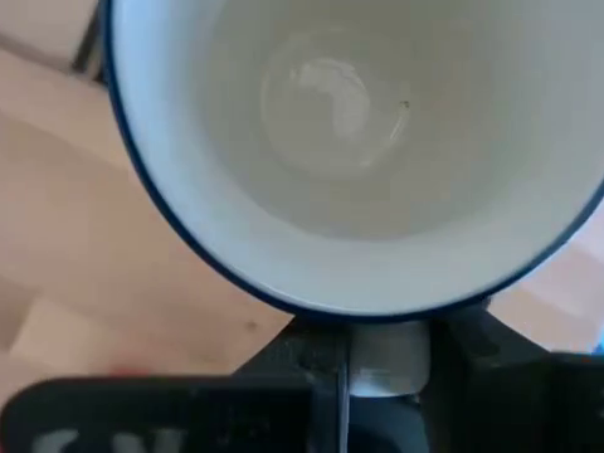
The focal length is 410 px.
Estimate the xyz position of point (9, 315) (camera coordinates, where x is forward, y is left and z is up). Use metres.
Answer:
(0.269, 0.184, -0.056)

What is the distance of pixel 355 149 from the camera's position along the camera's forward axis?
15.2 cm

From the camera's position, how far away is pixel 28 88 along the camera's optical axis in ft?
0.82

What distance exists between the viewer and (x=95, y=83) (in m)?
0.25

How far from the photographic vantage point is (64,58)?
0.25m

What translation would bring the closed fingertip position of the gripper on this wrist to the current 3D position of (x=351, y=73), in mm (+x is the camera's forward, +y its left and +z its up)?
(40, 0, 74)

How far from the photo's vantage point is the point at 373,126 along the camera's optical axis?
0.494ft

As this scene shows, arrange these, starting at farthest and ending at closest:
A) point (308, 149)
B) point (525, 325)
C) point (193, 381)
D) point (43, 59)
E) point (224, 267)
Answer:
point (525, 325) → point (43, 59) → point (308, 149) → point (224, 267) → point (193, 381)

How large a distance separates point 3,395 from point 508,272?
1.069 feet

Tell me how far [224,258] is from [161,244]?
211mm

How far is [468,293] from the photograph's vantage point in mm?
67

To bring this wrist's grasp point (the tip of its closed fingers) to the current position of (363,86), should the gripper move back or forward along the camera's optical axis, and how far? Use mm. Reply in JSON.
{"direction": "forward", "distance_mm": 41}

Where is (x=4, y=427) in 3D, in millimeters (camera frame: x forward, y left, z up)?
(39, 27, -18)

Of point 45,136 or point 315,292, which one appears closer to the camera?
point 315,292

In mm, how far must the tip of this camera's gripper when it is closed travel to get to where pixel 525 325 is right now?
225

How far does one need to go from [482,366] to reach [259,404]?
38 mm

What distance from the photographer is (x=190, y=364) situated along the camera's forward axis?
27.8cm

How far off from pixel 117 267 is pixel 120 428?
25.0cm

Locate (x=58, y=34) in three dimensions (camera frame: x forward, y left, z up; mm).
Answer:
(248, 142, 113)

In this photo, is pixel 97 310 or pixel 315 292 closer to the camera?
pixel 315 292

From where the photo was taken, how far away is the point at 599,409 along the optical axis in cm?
3.4

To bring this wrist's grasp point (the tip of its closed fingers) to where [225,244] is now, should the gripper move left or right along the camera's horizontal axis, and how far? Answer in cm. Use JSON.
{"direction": "left", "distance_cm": 3.1}

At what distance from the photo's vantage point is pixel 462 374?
61 millimetres

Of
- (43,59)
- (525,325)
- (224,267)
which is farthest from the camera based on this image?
(525,325)

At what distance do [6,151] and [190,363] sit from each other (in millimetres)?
172

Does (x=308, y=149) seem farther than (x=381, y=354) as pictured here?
Yes

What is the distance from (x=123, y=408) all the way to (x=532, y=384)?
0.04 m
